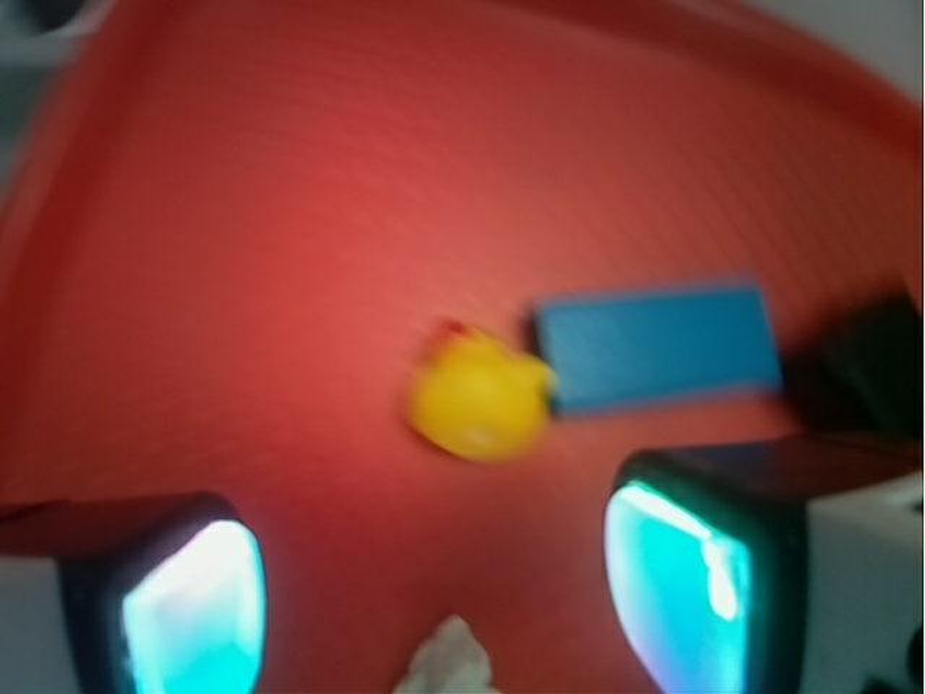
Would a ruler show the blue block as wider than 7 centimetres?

Nope

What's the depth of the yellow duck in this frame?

12.1 centimetres

